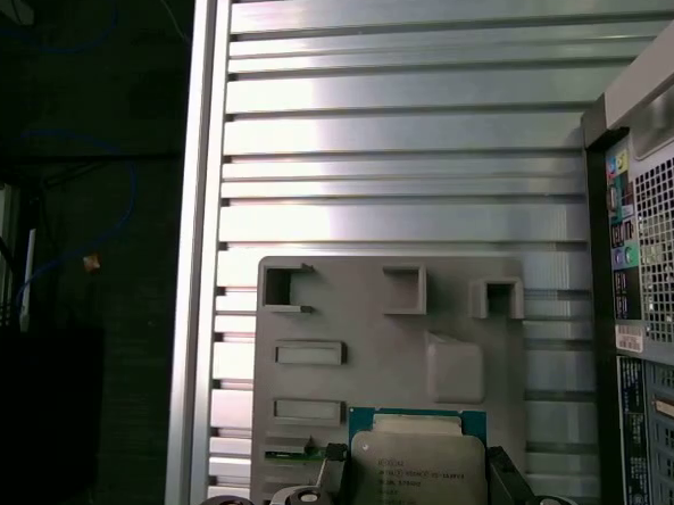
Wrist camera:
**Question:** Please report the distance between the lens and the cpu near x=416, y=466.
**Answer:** 14.7 cm.

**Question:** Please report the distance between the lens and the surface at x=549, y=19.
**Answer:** 38.4 cm.

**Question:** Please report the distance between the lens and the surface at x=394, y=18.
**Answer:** 40.4 cm.

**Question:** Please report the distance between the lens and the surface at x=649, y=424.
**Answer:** 31.3 cm.

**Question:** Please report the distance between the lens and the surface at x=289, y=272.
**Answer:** 38.2 cm.

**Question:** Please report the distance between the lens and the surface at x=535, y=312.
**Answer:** 36.2 cm.

